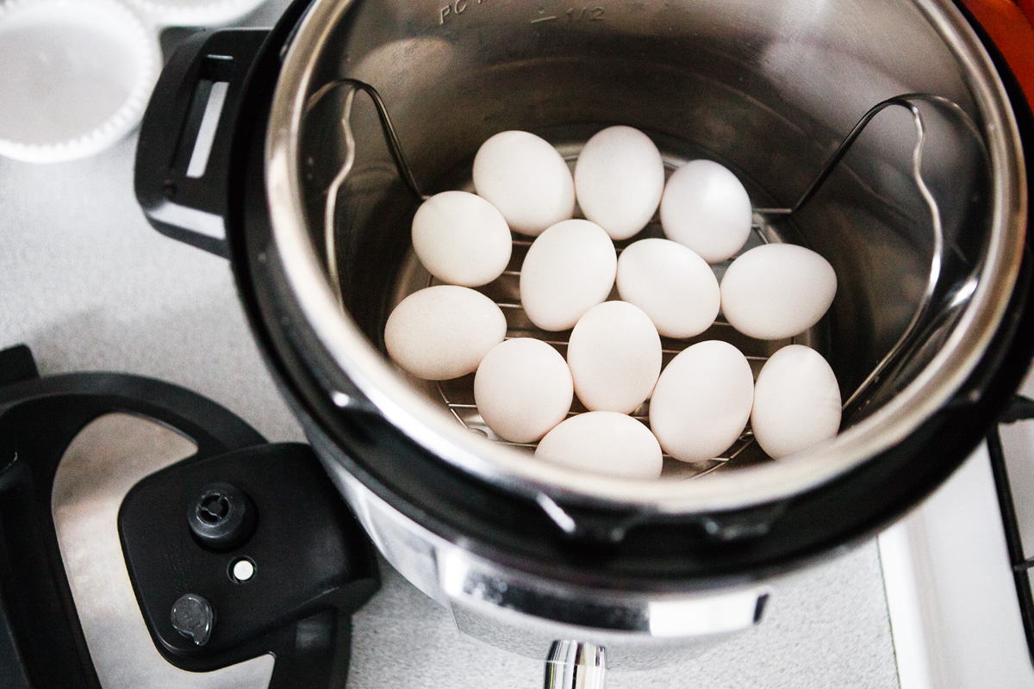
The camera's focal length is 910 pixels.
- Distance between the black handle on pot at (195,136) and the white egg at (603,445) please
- It's about 18.7 cm.
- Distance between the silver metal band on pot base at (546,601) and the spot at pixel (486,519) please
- It's about 3.3 cm.
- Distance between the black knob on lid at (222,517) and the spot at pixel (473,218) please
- It's about 16.0 cm.
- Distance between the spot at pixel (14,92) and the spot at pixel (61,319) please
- It's about 12.6 cm.
